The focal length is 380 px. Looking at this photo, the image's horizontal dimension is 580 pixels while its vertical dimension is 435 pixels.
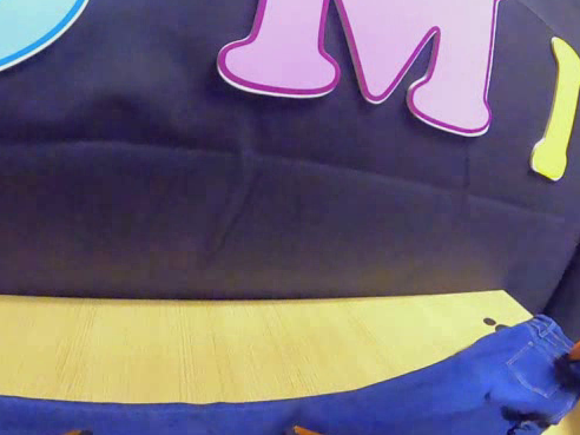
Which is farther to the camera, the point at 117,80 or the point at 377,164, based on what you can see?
the point at 377,164

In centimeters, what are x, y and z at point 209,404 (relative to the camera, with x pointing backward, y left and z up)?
(-32.5, 7.1, -21.0)

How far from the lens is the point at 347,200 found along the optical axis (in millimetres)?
424

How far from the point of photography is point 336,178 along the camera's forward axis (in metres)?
0.401

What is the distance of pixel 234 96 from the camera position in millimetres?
317

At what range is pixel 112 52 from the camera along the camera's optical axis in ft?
0.849

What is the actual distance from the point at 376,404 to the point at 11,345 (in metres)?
0.430

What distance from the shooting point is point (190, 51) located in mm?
283

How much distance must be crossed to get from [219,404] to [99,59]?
381mm

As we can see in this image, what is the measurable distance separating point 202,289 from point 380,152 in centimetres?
28.6

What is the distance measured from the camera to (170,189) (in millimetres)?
354

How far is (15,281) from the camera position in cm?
36.8

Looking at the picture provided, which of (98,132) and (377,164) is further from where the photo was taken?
(377,164)

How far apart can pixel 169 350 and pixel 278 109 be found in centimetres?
31.5

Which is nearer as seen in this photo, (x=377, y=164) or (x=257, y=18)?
(x=257, y=18)

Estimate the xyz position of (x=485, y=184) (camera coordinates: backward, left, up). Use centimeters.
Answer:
(-48.5, -28.0, 6.0)

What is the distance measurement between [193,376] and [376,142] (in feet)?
1.122

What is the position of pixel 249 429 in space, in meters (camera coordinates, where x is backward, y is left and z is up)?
(-0.307, 0.027, -0.228)

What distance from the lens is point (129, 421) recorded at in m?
0.275

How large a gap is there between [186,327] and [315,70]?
0.359m

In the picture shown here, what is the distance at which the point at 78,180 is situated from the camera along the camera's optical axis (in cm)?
31.7
